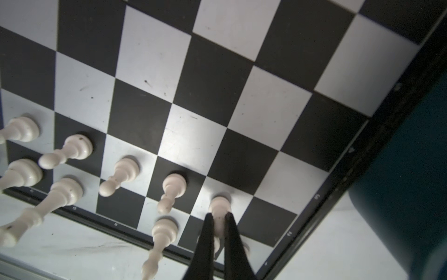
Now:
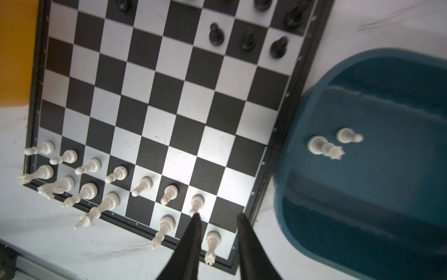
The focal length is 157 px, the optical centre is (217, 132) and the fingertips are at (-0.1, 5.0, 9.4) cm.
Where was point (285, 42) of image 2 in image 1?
out of view
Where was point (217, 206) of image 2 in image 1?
[251, 211]
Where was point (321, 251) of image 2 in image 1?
out of view
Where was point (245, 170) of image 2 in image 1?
[313, 160]
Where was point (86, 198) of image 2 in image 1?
[19, 186]
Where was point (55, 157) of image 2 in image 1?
out of view
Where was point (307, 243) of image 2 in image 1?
out of view
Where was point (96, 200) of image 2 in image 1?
[43, 186]
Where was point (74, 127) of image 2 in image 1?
out of view
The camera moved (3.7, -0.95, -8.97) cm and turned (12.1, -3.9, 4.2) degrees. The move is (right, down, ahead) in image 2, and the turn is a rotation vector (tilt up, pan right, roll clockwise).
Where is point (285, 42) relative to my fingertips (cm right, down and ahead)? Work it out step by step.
Same point in image 1: out of view, so can't triangulate
Depth by eye ≈ 14.4 cm
Right of the camera ≈ 6.2 cm
Down from the camera ≈ -7.7 cm
From the fingertips = (right, down, depth) − fingertips = (6.2, -7.7, 14.4) − (-0.1, 5.0, 9.4) = (6.3, -12.7, 5.0) cm
Would closing now pinch that exact spot? no
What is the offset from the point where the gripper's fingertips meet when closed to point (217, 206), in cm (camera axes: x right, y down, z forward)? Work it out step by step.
Same point in image 1: (251, 211)
Lens distortion: small
Corrected for the turn = (251, 211) rotated by (-12.1, 3.9, -4.2) degrees = (276, 257)
Parallax in x = 276 − 217 = 59 px
Pixels from centre = 276 − 217 = 59 px
Depth = (focal length × move right − pixels from centre × move ahead) ÷ parallax = (157 × 3.7 − 59 × (-8.97)) ÷ 59 = (580.9 − (-529.23)) ÷ 59 = 1110.13 ÷ 59 = 18.8 cm
Right of the camera ≈ 0.0 cm
Down from the camera ≈ 8.3 cm
From the fingertips = (right, down, depth) − fingertips = (0.0, 8.3, 18.8) − (-0.1, 5.0, 9.4) = (0.1, 3.3, 9.4) cm
Would closing now pinch that exact spot? no
